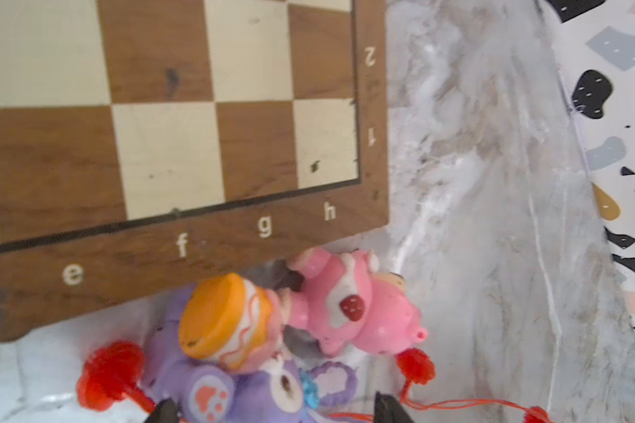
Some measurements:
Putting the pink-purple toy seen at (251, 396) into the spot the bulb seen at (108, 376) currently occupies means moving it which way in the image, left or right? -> left
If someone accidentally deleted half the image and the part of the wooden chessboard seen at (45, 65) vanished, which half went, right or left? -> left
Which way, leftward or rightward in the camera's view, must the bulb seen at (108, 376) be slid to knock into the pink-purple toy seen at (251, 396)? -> rightward
